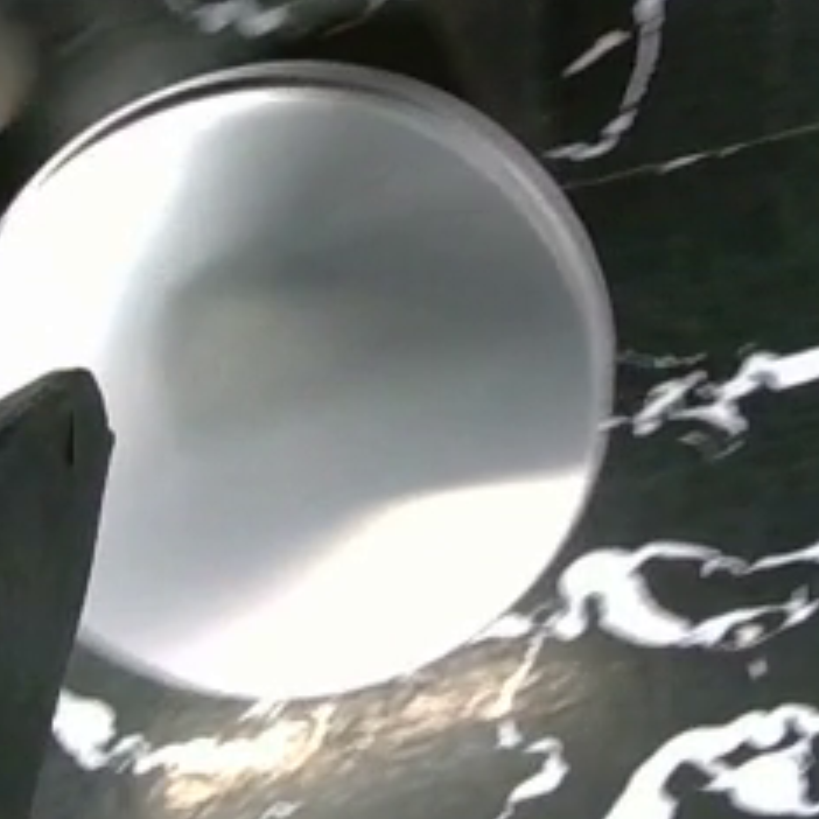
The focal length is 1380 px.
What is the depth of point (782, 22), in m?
0.24
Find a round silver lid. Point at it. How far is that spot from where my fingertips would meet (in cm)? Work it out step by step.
Where the fingertips would meet: at (497, 407), depth ≈ 14.9 cm
Round silver lid: at (334, 302), depth ≈ 17.3 cm
Forward = object depth - fingertip depth = 17.3 - 14.9 = 2.4 cm
Right of the fingertips ≈ -2.1 cm
Down from the fingertips ≈ -1.0 cm
Total distance = sqrt(forward^2 + right^2 + down^2) = sqrt(2.4^2 + (-2.1)^2 + (-1.0)^2) = 3.3 cm
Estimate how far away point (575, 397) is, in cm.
17.9
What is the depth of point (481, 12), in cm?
18.8
